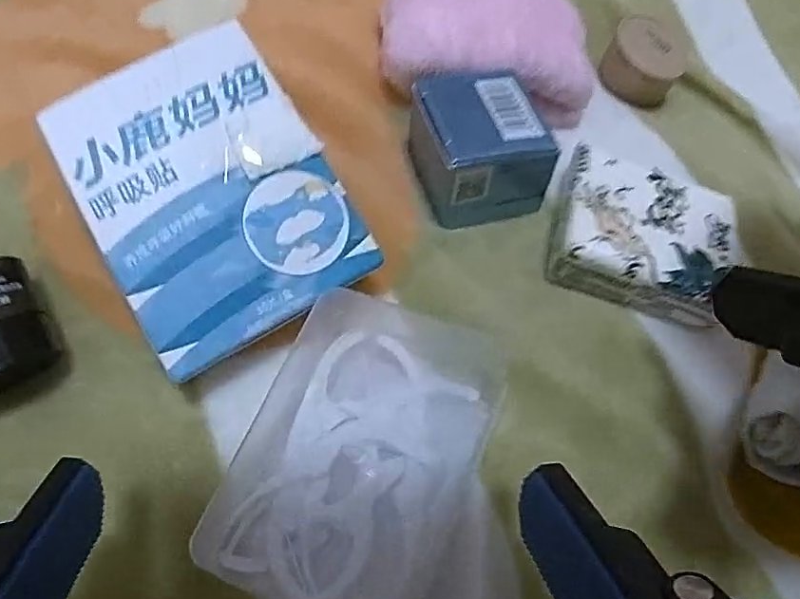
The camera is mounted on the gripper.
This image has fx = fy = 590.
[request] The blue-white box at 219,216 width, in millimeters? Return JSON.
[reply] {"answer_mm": 64}
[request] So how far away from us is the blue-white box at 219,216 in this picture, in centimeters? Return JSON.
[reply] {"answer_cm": 14.9}
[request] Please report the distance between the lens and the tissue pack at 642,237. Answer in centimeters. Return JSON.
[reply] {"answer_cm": 15.4}
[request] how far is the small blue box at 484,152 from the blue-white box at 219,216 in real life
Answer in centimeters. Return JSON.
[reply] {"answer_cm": 7.7}
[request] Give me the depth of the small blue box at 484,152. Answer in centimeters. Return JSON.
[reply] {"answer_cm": 16.0}
